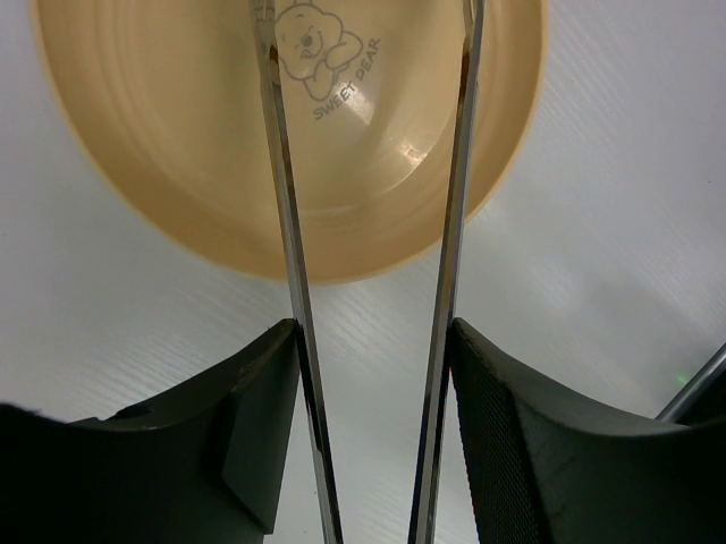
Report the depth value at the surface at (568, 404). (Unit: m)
0.079 m
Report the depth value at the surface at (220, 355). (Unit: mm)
223 mm
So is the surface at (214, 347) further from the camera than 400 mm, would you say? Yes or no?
no
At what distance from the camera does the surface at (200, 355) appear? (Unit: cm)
22.1 cm
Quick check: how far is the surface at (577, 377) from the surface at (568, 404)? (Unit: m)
0.222 m
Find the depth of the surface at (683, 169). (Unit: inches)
9.9 in
